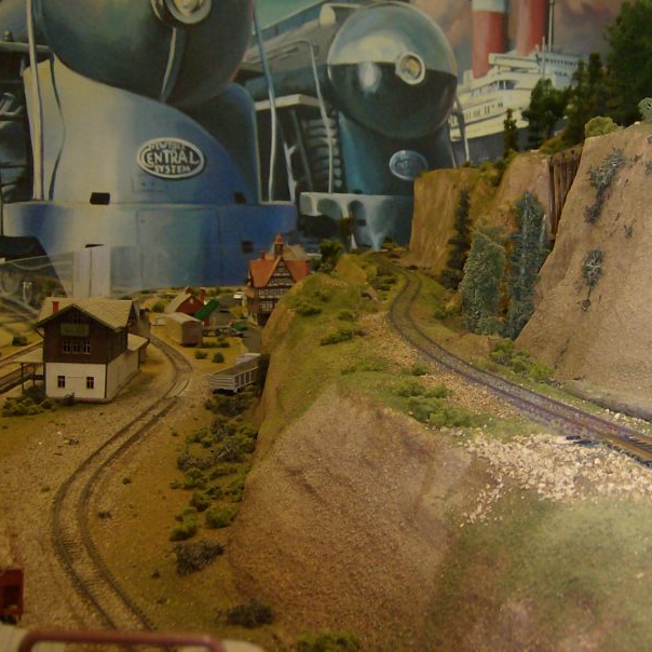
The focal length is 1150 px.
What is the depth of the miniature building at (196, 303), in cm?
168.0
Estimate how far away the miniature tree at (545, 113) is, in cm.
120.0
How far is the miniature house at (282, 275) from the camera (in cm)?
164.5
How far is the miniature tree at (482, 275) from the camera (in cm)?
81.0
